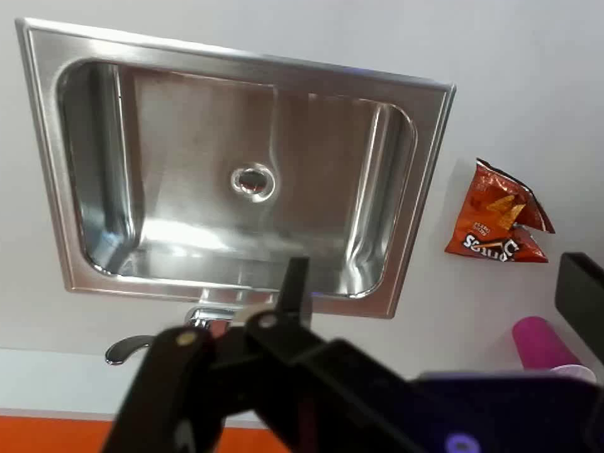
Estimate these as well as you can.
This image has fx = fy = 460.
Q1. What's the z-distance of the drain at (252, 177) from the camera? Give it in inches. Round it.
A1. 27 inches.

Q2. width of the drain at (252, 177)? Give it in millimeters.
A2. 66 millimeters.

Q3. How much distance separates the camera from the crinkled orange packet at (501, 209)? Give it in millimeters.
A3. 624 millimeters.

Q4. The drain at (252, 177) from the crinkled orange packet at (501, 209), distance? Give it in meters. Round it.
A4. 0.36 meters.

